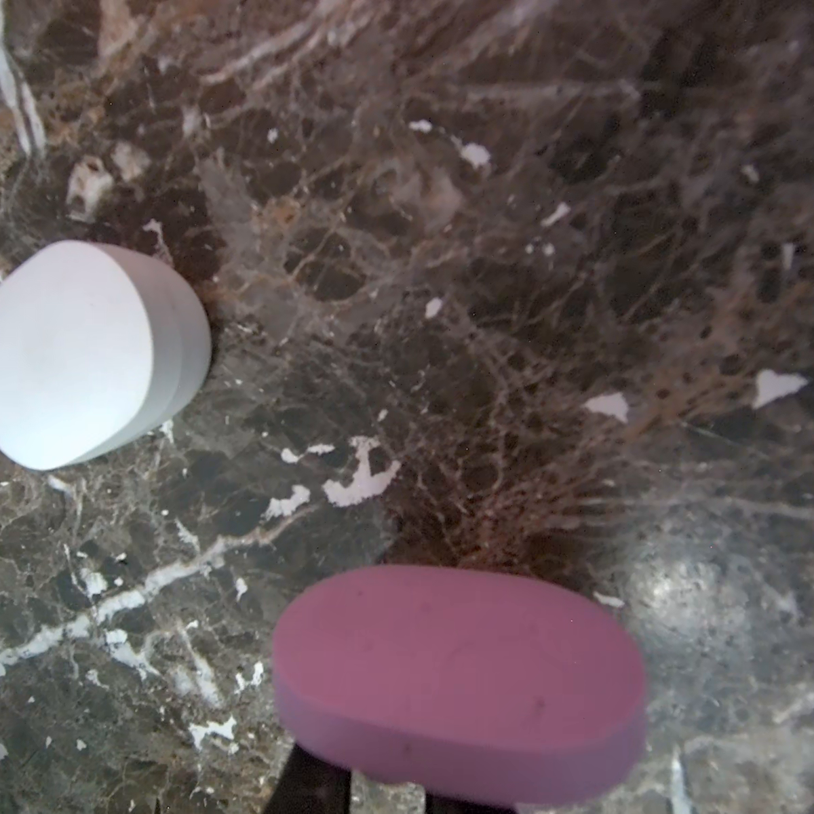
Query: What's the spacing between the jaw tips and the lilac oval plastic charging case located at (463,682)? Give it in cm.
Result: around 3.9 cm
